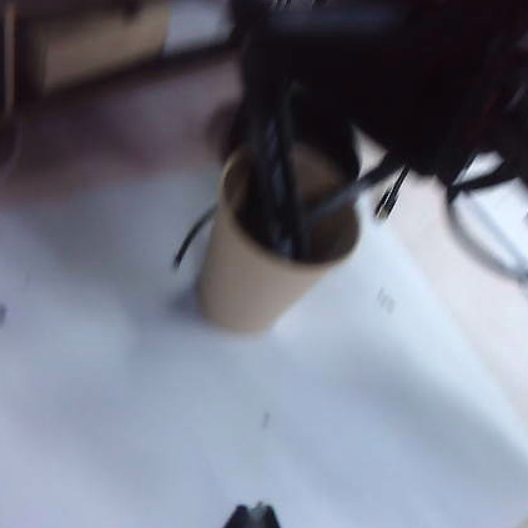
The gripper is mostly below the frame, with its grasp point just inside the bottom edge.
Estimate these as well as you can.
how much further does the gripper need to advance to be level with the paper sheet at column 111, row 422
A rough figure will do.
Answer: Estimated 154 millimeters.
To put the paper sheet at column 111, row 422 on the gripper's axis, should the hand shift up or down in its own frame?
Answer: It's down.
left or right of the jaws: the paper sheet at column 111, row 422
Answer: I'd say left.
